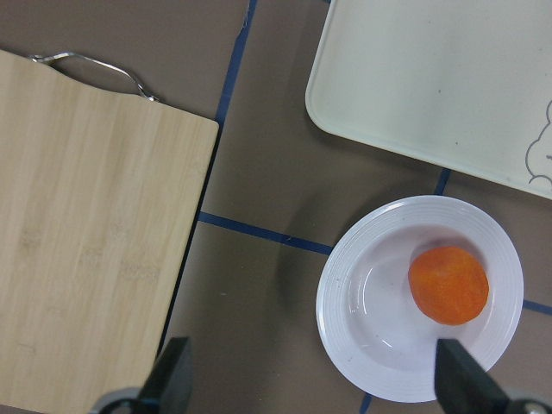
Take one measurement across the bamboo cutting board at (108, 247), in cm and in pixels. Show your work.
True size ≈ 30.0 cm
Edge pixels: (108, 92), (108, 391)
Size in pixels = 391 - 92 = 299 px
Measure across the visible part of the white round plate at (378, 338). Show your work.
True size ≈ 22.0 cm
Edge pixels: (325, 349), (512, 245)
Size in pixels = sqrt((512 - 325)^2 + (349 - 245)^2) = 214 px
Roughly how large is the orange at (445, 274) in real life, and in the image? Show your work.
True size ≈ 7.7 cm
Edge pixels: (436, 247), (462, 323)
Size in pixels = sqrt((462 - 436)^2 + (323 - 247)^2) = 80 px
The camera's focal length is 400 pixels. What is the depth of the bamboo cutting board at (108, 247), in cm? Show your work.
Depth = focal length * true size / size in pixels = 400 * 30.0 / 299 = 40.1 cm
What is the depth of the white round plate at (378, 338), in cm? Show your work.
Depth = focal length * true size / size in pixels = 400 * 22.0 / 214 = 41.1 cm
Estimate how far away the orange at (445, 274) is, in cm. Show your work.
Depth = focal length * true size / size in pixels = 400 * 7.7 / 80 = 38.5 cm
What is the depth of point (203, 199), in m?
0.40
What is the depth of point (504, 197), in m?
0.44
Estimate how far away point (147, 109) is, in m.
0.38
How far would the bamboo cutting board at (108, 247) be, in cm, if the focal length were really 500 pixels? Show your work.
Depth = focal length * true size / size in pixels = 500 * 30.0 / 299 = 50.2 cm
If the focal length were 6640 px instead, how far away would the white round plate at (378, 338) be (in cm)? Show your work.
Depth = focal length * true size / size in pixels = 6640 * 22.0 / 214 = 682.6 cm
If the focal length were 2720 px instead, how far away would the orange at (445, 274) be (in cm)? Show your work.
Depth = focal length * true size / size in pixels = 2720 * 7.7 / 80 = 261.8 cm
